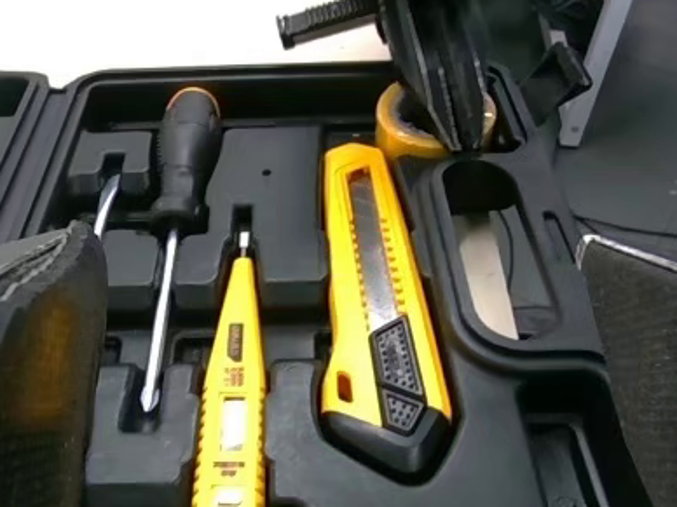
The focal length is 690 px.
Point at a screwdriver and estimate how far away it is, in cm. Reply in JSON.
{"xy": [227, 492], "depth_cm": 18.0}
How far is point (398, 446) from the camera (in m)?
0.190
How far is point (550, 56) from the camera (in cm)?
27.7
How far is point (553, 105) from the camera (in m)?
0.285
